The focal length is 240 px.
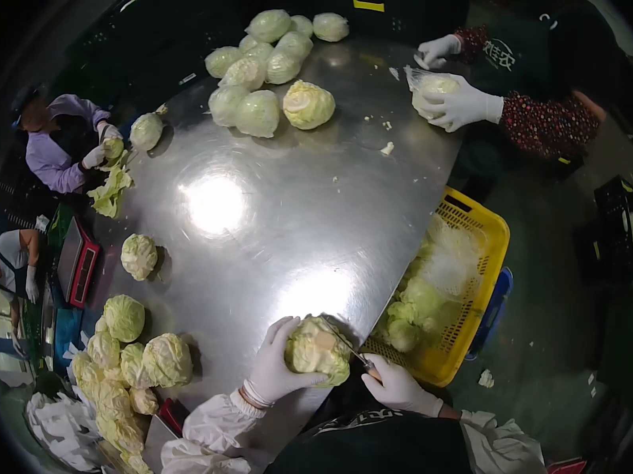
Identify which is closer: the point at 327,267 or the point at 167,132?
the point at 327,267

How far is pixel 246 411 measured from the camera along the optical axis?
289 mm

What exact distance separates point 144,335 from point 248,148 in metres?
0.651

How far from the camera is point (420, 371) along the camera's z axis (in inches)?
26.83

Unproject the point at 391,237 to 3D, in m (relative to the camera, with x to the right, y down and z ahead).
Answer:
(0.156, 0.000, 0.491)

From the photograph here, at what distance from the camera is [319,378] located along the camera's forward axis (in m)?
0.331

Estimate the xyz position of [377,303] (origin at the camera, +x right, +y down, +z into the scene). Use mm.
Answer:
(121, 134, 464)

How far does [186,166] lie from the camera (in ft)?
2.301

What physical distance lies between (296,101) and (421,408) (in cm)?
68.2

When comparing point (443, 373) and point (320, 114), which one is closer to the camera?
point (320, 114)

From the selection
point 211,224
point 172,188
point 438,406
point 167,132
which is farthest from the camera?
point 167,132

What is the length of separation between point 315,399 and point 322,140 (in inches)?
24.60

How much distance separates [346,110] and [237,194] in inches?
15.05

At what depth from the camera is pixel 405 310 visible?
809 mm

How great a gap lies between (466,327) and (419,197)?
1.597ft

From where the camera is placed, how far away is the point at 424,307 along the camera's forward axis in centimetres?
81.4

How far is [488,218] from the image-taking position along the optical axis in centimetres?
71.4

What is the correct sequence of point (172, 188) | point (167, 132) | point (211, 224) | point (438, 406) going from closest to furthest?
point (438, 406) → point (211, 224) → point (172, 188) → point (167, 132)

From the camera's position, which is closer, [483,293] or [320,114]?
[320,114]

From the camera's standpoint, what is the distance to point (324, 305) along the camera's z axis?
48.2 cm

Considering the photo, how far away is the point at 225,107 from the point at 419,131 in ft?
1.792

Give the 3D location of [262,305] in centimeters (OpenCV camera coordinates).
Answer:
(-11.9, 14.8, 51.0)

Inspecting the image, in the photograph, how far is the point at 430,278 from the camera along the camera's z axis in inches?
27.89
